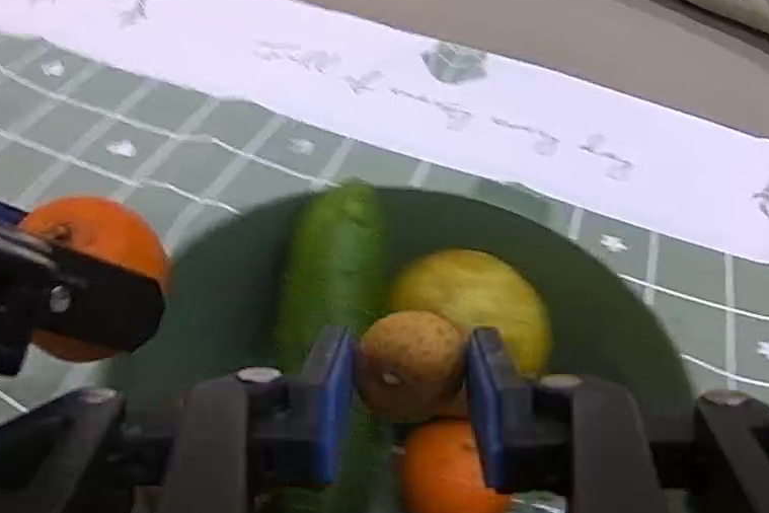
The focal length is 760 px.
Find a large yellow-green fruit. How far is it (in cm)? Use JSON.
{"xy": [470, 289], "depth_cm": 25.8}
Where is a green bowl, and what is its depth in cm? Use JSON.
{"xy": [228, 276], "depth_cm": 27.6}
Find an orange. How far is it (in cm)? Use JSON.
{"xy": [442, 482], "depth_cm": 25.1}
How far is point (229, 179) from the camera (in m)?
0.409
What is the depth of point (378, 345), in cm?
14.5
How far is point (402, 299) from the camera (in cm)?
26.5
